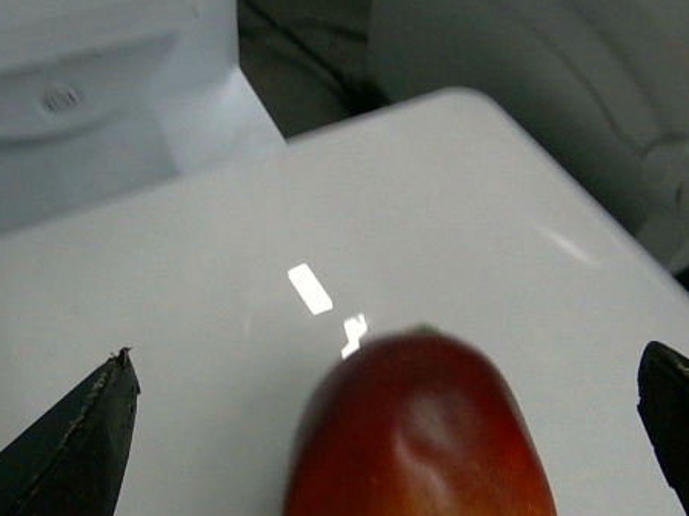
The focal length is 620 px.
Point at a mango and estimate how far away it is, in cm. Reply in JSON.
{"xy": [426, 479], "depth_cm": 12.9}
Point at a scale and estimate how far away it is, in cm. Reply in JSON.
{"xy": [209, 281], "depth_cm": 23.3}
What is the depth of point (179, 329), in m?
0.220
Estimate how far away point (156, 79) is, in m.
0.293
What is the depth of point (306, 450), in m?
0.140
